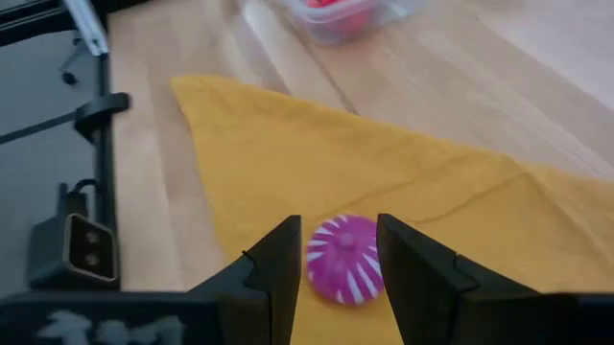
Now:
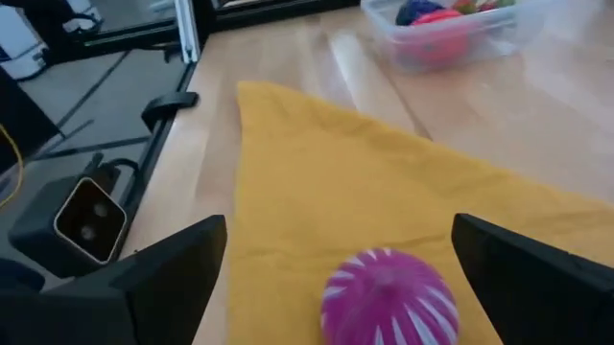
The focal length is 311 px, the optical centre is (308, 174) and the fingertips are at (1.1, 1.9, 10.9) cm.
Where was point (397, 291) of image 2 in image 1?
[356, 246]
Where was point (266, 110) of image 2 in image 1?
[207, 104]
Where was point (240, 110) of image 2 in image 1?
[181, 107]
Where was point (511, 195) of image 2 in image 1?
[419, 151]
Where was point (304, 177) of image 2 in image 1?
[261, 164]
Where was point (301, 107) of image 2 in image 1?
[239, 96]
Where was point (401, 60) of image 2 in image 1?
[319, 35]
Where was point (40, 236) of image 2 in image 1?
[58, 275]
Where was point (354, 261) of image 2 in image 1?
[324, 232]
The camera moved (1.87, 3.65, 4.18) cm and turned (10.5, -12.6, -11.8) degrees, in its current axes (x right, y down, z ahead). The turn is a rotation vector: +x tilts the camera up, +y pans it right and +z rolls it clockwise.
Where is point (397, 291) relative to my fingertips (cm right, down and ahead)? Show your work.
Match in image 1: (356, 246)
Lens distortion: small
Corrected for the turn = (356, 246) rotated by (-10.5, 12.6, 11.8) degrees = (411, 333)
Parallax in y = 333 - 291 = 42 px
Pixels from centre = 333 - 174 = 159 px
Depth = (focal length × move down - pixels from centre × move ahead) / parallax = (311 × 3.65 - 159 × 4.18) / 42 = (1135.15 - 664.62) / 42 = 470.53 / 42 = 11.2 cm
Right of the camera = (x - centre x) × depth / focal length = (397 - 308) × 11.2 / 311 = 3.2 cm
Down from the camera = (y - centre y) × depth / focal length = (291 - 174) × 11.2 / 311 = 4.2 cm
From the fingertips = (right, down, depth) - fingertips = (3.2, 4.2, 11.2) - (1.1, 1.9, 10.9) = (2.1, 2.3, 0.3) cm
Between the fingers? no
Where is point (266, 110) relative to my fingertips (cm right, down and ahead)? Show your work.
Match in image 1: (207, 104)
Lens distortion: small
Corrected for the turn = (207, 104) rotated by (-10.5, 12.6, 11.8) degrees = (290, 153)
Parallax in y = 153 - 110 = 43 px
Pixels from centre = 153 - 174 = -21 px
Depth = (focal length × move down - pixels from centre × move ahead) / parallax = (311 × 3.65 - (-21) × 4.18) / 43 = (1135.15 - (-87.78)) / 43 = 1222.93 / 43 = 28.4 cm
Right of the camera = (x - centre x) × depth / focal length = (266 - 308) × 28.4 / 311 = -3.8 cm
Down from the camera = (y - centre y) × depth / focal length = (110 - 174) × 28.4 / 311 = -5.8 cm
From the fingertips = (right, down, depth) - fingertips = (-3.8, -5.8, 28.4) - (1.1, 1.9, 10.9) = (-4.9, -7.7, 17.5) cm
Between the fingers? no
